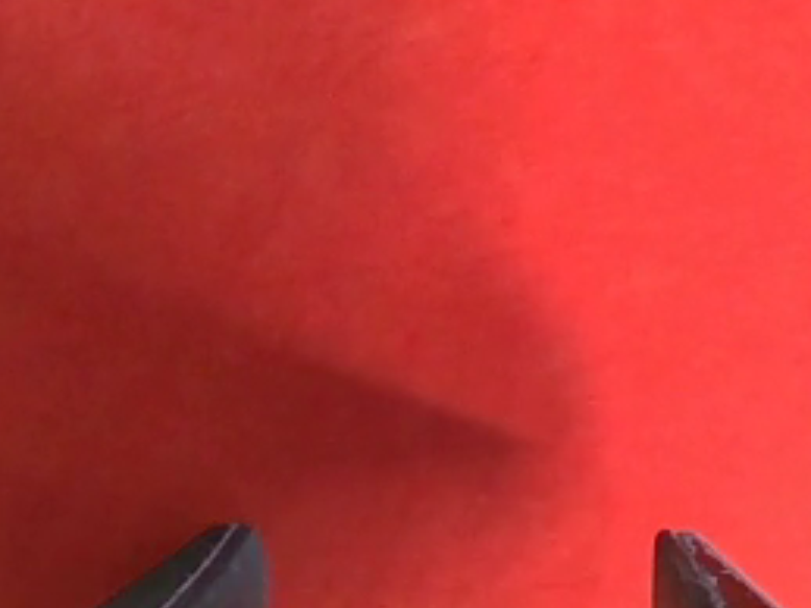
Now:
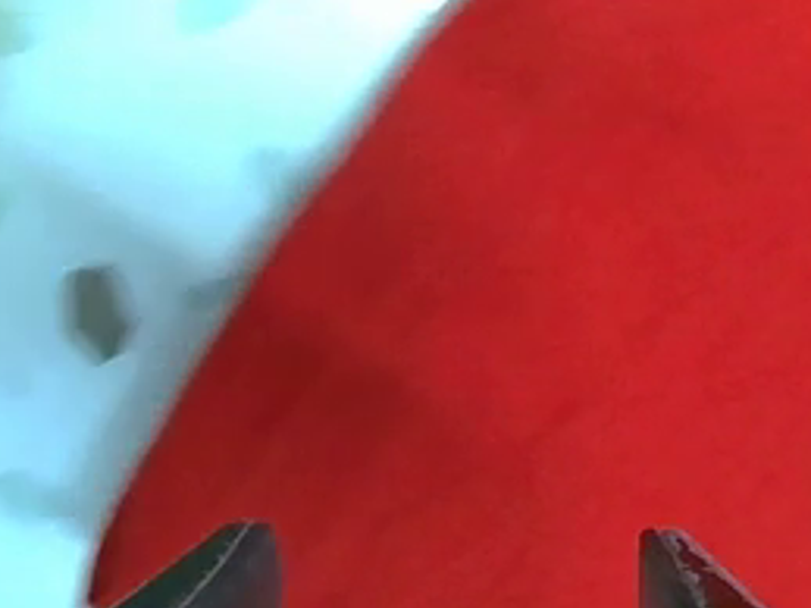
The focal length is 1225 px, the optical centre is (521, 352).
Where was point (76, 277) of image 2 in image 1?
out of view
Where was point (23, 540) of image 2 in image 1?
out of view
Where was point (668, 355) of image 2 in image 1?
out of view
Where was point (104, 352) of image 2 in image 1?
out of view
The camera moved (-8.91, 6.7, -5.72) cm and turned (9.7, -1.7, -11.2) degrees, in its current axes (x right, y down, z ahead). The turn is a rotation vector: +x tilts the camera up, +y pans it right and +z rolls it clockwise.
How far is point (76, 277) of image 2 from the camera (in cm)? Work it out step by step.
Match in image 1: out of view, so can't triangulate
Depth by eye ≈ 16.7 cm
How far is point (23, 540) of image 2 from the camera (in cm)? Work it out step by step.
Match in image 1: out of view, so can't triangulate
Depth by eye ≈ 17.5 cm
